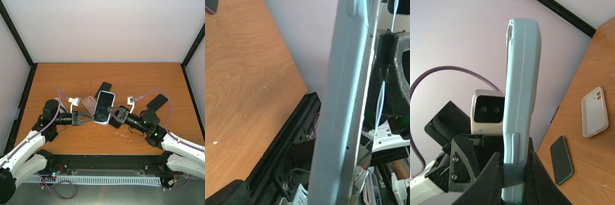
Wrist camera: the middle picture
[request] Of the two, the point at (298, 196) and the point at (380, 58), which one is farther back?
[a] the point at (380, 58) [b] the point at (298, 196)
[reply] b
[request] Please report the distance between the lens and the point at (210, 6).
[a] 153 cm [b] 83 cm [c] 25 cm [d] 45 cm
[reply] d
[request] How much further from the camera does the point at (222, 56) appear to be than the point at (321, 146)?
[a] 36 cm [b] 149 cm [c] 73 cm [d] 18 cm
[reply] a
[request] What depth does the camera see the point at (265, 129) at?
[a] 49 cm [b] 78 cm
[reply] a
[request] The point at (217, 82) is how far from the camera?
[a] 20 cm [b] 41 cm
[reply] b
